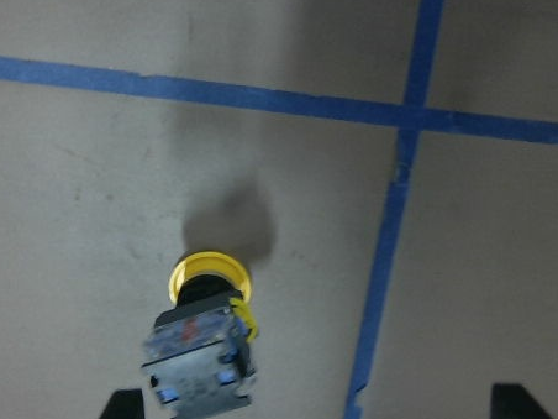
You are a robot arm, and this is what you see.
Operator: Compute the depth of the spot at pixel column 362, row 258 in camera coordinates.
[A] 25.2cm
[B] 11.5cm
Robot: [A] 25.2cm
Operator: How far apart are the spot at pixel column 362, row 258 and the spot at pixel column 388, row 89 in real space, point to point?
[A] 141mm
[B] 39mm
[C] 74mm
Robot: [C] 74mm
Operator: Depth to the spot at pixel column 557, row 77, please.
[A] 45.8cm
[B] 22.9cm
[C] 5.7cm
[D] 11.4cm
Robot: [B] 22.9cm
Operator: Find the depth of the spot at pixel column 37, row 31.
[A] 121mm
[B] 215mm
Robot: [B] 215mm
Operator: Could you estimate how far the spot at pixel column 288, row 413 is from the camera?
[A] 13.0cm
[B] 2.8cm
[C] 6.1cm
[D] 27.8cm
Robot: [D] 27.8cm
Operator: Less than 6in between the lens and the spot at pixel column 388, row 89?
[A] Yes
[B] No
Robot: [B] No
